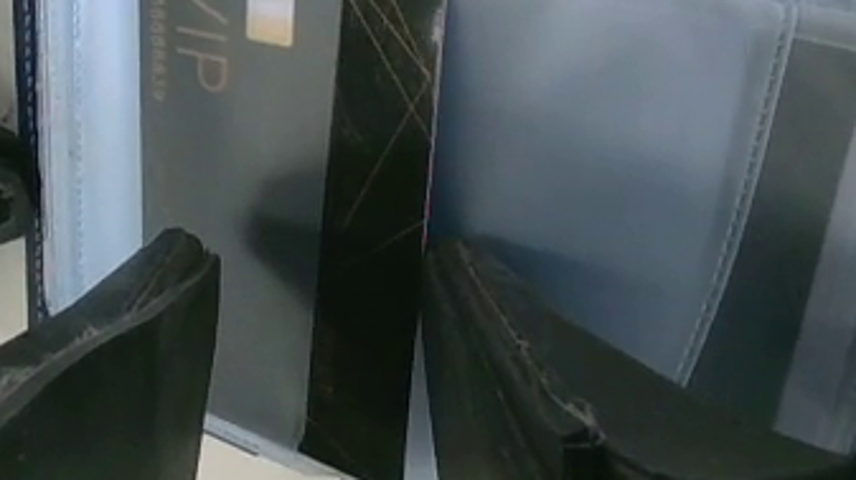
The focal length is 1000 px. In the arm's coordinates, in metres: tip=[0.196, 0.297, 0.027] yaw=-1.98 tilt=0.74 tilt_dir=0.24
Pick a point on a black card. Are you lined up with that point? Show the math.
Black card: at (293, 49)
Where the gripper would land if lowered straight down: (349, 242)
Offset right in the picture ≈ -0.010 m
Offset up in the picture ≈ 0.030 m
Picture right, in the arm's axes = (cos(yaw), sin(yaw)) = (cos(-1.98), sin(-1.98)) = (-0.398, -0.917)
Picture up, in the arm's axes = (-sin(yaw), cos(yaw)) = (0.917, -0.398)
Move = offset right × picture right + offset up × picture up = -0.010 × (-0.398, -0.917) + 0.030 × (0.917, -0.398) = (0.031, -0.003) m
New position = tip + move = (0.196, 0.297) + (0.031, -0.003) = (0.227, 0.294) m
Length of the move = √(0.031² + (-0.003)²) = 0.031 m
Lined up (within 0.02 m)? 0.031 ≥ 0.02, so no
